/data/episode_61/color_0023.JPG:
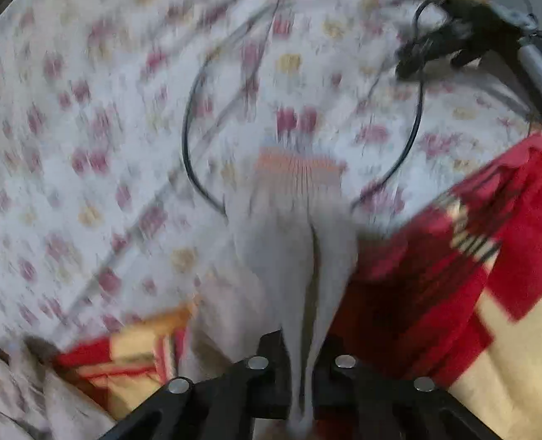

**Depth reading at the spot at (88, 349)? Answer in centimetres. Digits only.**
20.7

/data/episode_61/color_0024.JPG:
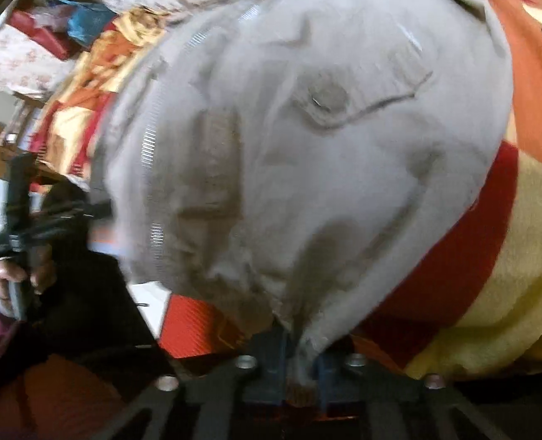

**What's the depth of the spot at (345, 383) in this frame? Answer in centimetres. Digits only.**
6.6

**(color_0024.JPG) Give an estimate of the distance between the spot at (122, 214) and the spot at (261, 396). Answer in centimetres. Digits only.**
16.7

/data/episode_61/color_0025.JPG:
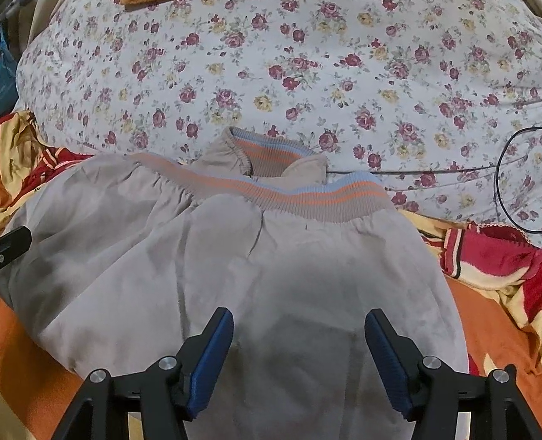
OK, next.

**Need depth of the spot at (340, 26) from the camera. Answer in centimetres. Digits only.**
30.3

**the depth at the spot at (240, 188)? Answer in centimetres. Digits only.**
27.4

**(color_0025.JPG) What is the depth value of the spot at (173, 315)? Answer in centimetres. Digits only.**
12.9

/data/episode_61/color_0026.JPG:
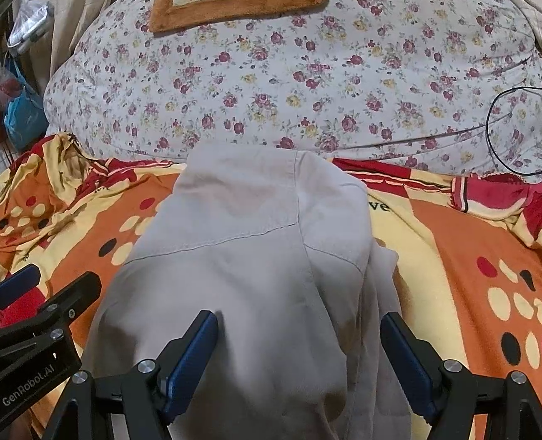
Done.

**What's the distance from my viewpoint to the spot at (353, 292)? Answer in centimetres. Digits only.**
12.2

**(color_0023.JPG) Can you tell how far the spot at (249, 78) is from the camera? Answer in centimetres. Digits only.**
20.1

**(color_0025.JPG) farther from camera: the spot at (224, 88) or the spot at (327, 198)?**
spot at (224, 88)

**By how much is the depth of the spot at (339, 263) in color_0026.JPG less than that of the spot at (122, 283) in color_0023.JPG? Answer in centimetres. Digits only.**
7.2

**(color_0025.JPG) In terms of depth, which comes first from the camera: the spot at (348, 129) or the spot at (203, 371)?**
spot at (203, 371)

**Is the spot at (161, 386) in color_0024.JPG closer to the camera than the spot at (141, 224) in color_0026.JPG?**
yes

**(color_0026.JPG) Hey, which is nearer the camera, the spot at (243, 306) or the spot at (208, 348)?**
spot at (208, 348)

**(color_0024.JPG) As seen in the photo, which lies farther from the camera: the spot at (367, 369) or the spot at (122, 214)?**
spot at (122, 214)

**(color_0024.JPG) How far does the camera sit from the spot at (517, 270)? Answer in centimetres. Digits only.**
6.5

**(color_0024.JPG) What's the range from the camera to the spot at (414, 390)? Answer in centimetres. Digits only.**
5.5

